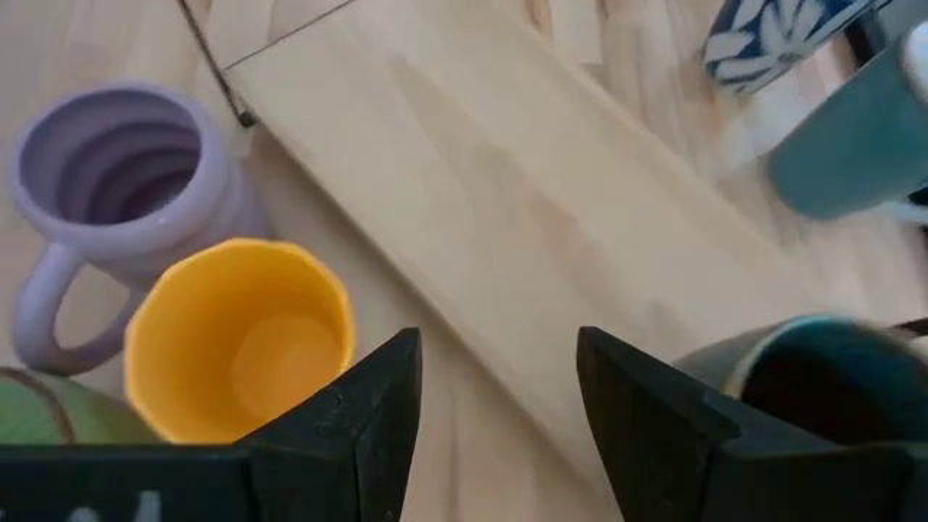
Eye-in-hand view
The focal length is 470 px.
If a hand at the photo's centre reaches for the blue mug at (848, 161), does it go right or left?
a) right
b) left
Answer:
a)
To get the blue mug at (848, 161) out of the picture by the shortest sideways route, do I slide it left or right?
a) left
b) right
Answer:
b)
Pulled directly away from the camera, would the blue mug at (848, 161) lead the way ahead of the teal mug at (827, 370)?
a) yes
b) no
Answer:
a)
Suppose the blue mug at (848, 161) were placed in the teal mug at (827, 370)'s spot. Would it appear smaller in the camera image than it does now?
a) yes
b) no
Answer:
b)
